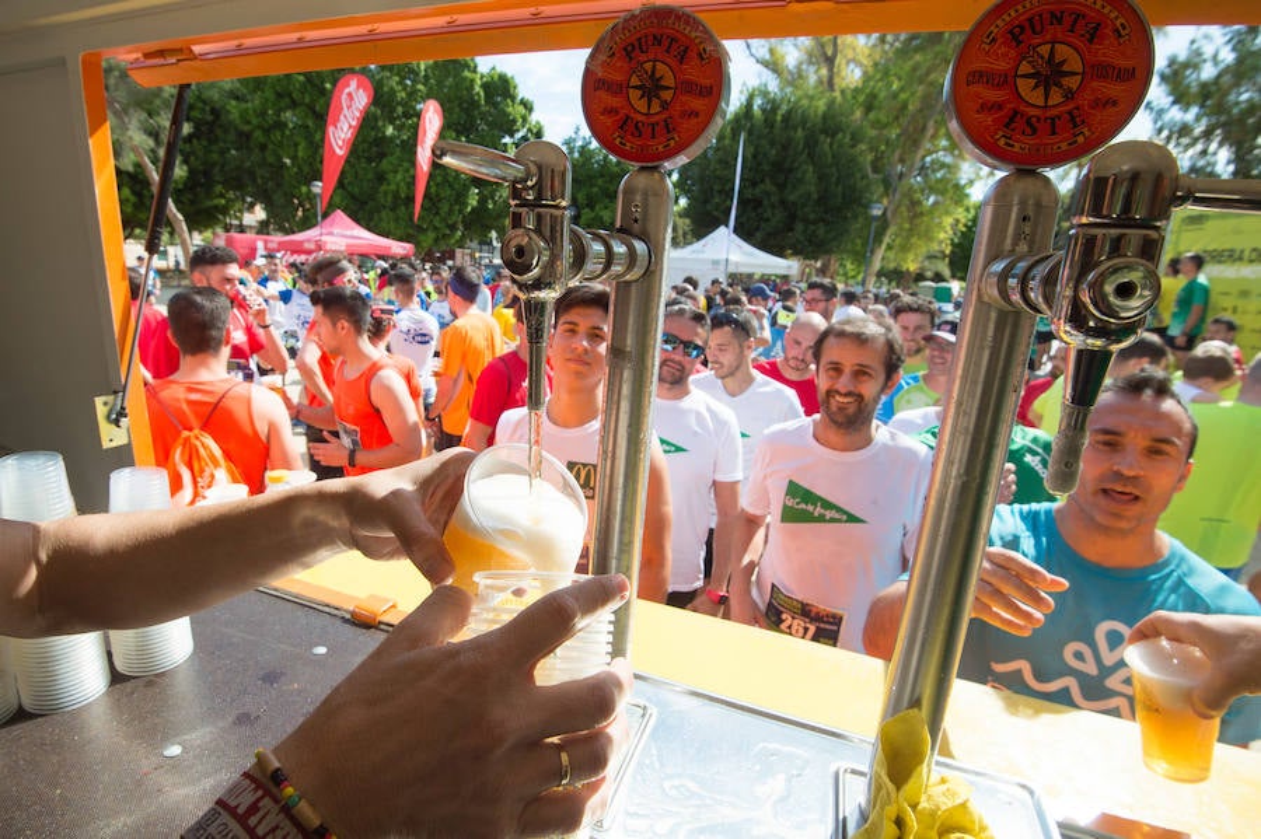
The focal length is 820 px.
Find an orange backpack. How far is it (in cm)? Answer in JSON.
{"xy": [196, 458], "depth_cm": 257.3}
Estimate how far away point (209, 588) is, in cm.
132.4
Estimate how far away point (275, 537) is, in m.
1.33
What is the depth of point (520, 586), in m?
1.03
